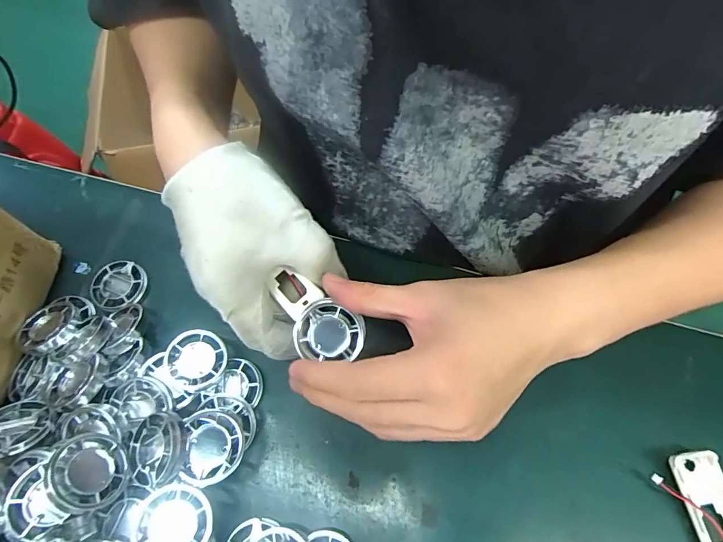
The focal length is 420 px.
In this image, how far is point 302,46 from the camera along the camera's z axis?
202mm

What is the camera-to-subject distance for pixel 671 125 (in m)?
0.190

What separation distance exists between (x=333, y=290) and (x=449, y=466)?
128 mm

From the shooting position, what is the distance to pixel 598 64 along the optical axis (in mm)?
172

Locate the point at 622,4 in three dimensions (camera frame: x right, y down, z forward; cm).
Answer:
(9.4, -9.6, 15.4)

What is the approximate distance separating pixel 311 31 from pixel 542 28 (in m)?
0.099

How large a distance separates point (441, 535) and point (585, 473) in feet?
0.307

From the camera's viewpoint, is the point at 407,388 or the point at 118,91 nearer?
the point at 407,388

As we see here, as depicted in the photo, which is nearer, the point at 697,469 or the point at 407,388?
the point at 407,388

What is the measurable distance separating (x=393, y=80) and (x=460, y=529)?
0.799ft

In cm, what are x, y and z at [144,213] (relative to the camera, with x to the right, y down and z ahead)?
(-17.9, -4.7, 34.2)

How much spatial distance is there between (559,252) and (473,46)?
0.573 ft

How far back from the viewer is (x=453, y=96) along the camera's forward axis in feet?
0.686

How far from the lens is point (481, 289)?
9.00 inches

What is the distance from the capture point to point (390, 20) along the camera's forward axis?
17.4cm

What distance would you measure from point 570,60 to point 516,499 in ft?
0.759

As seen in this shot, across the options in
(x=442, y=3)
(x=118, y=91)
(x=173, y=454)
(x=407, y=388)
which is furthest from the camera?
(x=118, y=91)

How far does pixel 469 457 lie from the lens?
0.843ft

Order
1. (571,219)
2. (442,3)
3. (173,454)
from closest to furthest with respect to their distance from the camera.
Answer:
1. (442,3)
2. (173,454)
3. (571,219)

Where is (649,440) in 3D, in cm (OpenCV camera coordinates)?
(17.7, 10.4, 26.3)

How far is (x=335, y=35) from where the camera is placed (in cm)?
18.7

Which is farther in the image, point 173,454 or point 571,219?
point 571,219

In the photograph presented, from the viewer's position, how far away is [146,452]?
235 millimetres
